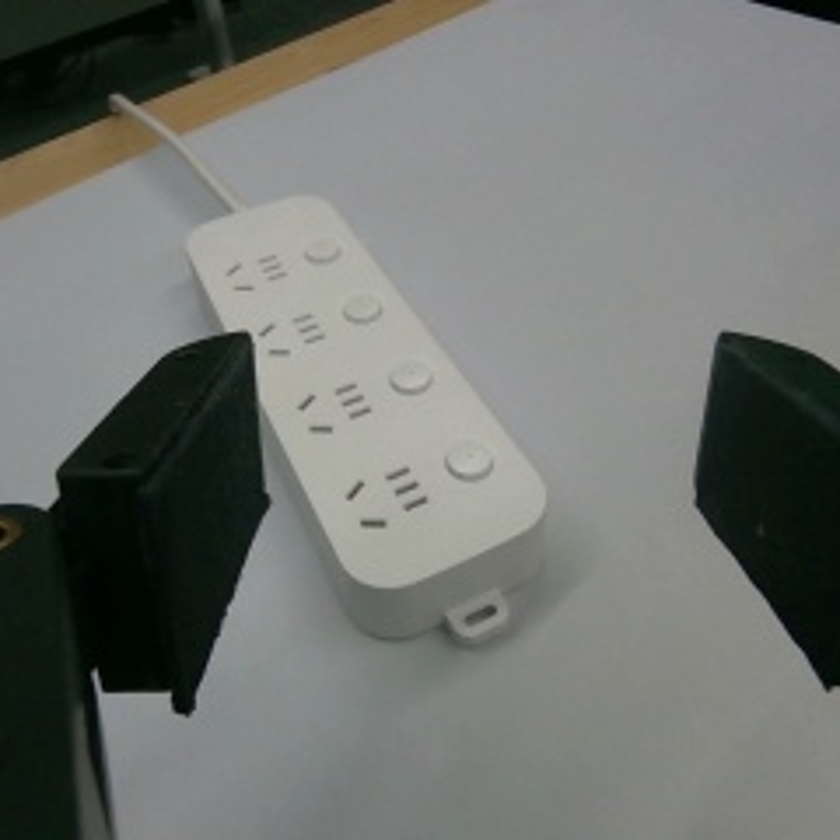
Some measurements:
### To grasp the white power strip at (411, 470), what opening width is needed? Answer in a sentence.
To grasp the white power strip at (411, 470), the gripper must open about 69 mm.

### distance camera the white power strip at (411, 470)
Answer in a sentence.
The distance between the camera and the white power strip at (411, 470) comes out to 245 mm.

